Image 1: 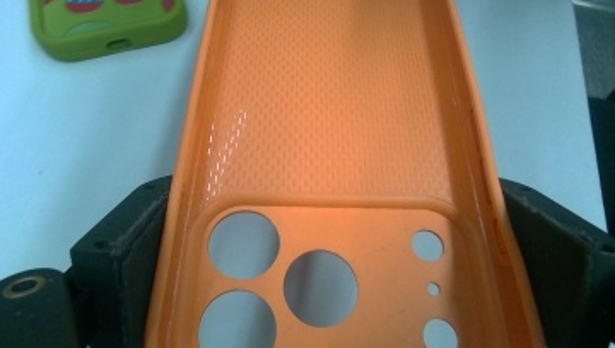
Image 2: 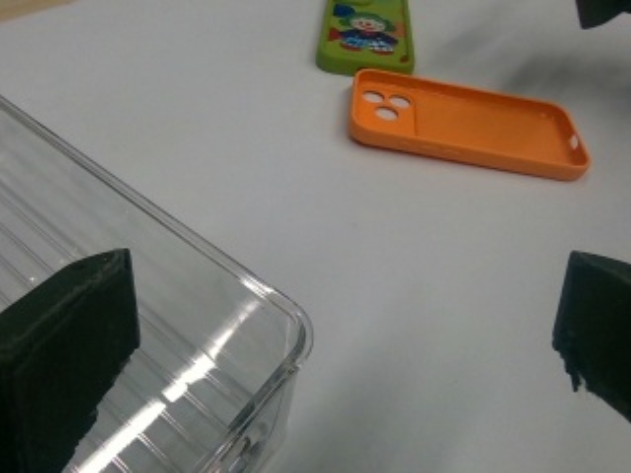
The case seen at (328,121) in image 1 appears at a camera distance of 11.6 cm.
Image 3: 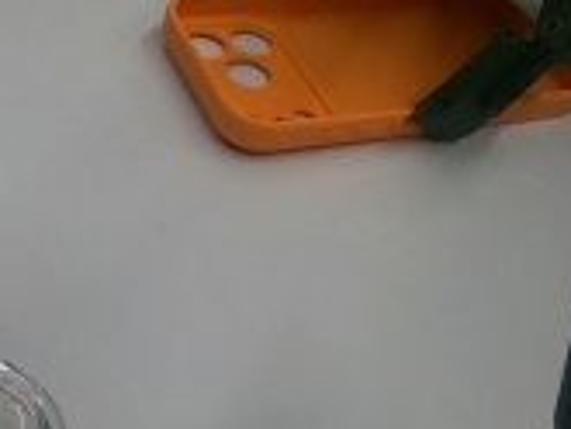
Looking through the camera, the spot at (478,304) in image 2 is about 20.2 cm away.
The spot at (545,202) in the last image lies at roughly 27.2 cm from the camera.
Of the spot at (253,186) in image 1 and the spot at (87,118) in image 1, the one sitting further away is the spot at (87,118) in image 1.
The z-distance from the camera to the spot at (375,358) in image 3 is 20.7 cm.
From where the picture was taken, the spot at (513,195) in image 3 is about 26.9 cm away.
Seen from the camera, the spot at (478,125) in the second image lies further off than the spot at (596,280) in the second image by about 21.9 cm.
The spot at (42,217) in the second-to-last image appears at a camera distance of 20.7 cm.
